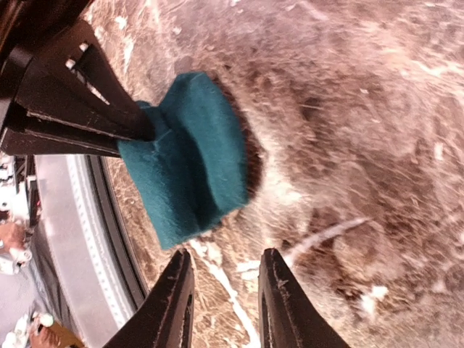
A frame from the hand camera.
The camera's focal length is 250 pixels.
How far do I shift left or right to line up with the plain dark teal-green fabric sock, in mm?
Left 20 millimeters.
How far must I push the gripper forward so the fingertips line up with the plain dark teal-green fabric sock, in mm?
56 millimeters.
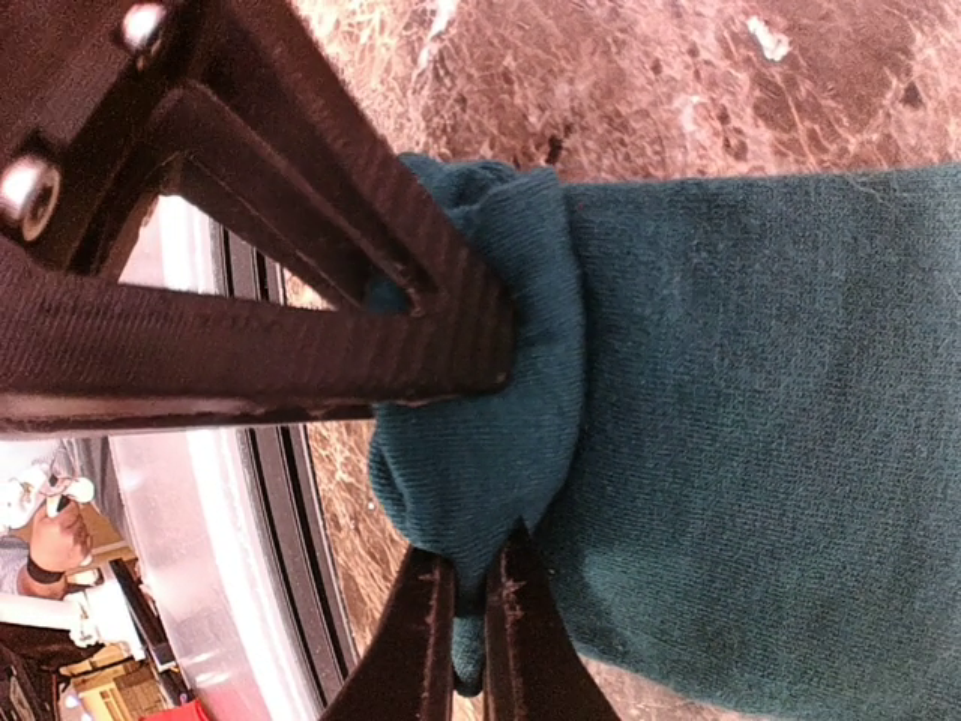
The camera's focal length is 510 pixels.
How far do I shift left or right to line up with the dark teal-green fabric sock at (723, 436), in mm?
Right 34 millimeters.
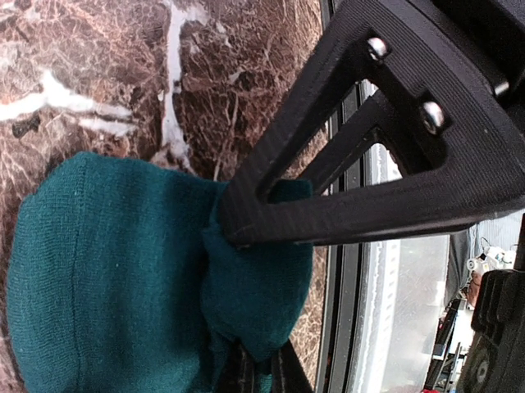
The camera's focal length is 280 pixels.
How far do I shift left or right to line up with the dark teal-green fabric sock, in mm?
Left 38 millimeters.
